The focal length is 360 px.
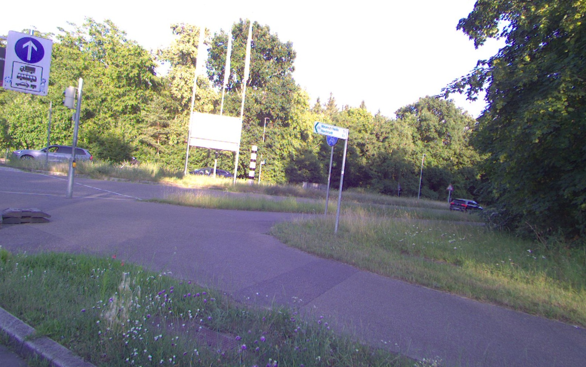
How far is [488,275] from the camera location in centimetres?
655

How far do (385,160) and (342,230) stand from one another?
58003 mm

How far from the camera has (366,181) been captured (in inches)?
2893

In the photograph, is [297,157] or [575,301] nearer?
[575,301]

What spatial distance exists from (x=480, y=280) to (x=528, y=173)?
16.8ft

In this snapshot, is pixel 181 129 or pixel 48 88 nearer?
pixel 48 88

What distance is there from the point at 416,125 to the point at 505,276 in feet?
232

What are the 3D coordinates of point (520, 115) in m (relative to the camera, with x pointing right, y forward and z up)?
(5.30, 8.61, 1.52)

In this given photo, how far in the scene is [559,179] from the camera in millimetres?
10336

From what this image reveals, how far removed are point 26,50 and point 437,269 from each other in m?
7.64

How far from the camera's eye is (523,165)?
1041 cm

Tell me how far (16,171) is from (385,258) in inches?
724

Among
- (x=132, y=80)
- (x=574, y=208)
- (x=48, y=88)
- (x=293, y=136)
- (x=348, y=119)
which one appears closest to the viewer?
(x=48, y=88)

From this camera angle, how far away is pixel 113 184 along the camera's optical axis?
57.2 ft

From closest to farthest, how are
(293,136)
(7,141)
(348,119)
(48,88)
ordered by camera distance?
(48,88)
(7,141)
(293,136)
(348,119)

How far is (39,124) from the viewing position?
36.6m

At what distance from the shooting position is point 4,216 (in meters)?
6.20

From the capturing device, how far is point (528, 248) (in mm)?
9405

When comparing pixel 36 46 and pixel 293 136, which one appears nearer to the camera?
pixel 36 46

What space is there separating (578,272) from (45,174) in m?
20.7

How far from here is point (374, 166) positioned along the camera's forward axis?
219ft

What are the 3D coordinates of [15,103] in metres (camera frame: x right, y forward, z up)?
(-29.27, 36.95, 8.13)

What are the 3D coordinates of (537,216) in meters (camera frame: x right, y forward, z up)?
(7.02, 10.62, -0.91)
